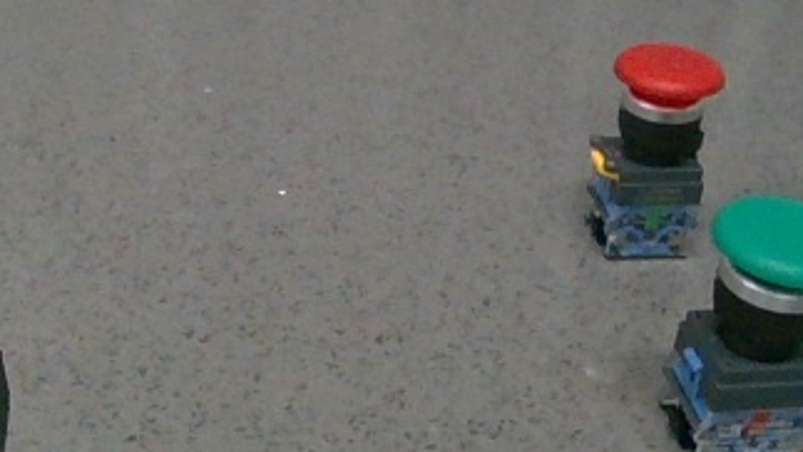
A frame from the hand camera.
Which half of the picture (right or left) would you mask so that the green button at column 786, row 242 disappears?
right
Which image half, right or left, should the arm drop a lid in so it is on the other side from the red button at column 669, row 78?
left
